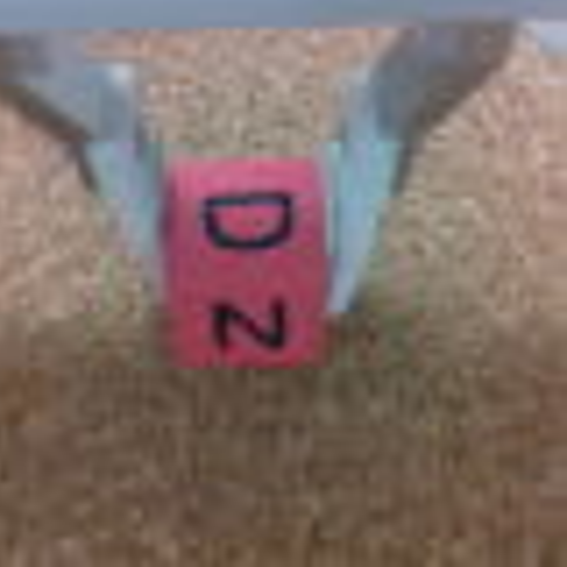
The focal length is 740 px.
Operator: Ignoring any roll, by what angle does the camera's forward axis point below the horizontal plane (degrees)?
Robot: 56
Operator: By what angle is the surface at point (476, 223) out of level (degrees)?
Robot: 0
